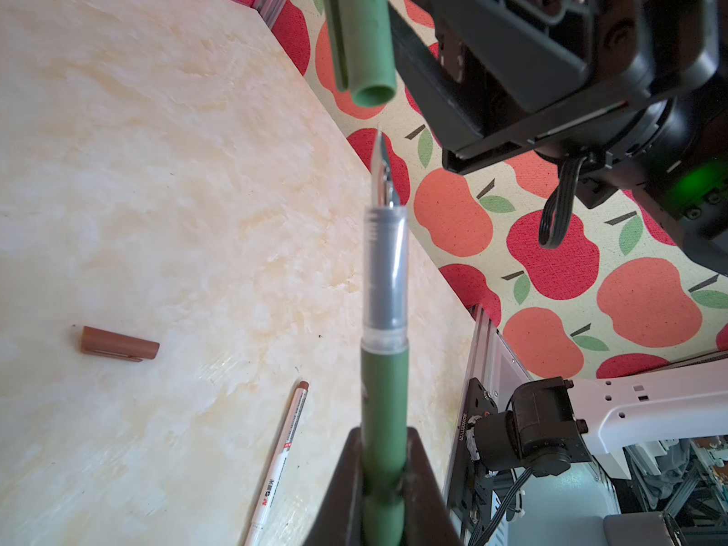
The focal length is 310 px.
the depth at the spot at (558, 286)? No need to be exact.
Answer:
0.60 meters
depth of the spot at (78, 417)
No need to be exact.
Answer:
0.19 meters
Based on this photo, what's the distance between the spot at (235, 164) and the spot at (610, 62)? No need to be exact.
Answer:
0.37 meters
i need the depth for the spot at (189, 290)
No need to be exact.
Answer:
0.27 meters
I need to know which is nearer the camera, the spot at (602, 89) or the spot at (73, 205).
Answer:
The spot at (602, 89)
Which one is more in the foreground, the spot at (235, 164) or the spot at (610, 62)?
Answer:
The spot at (610, 62)
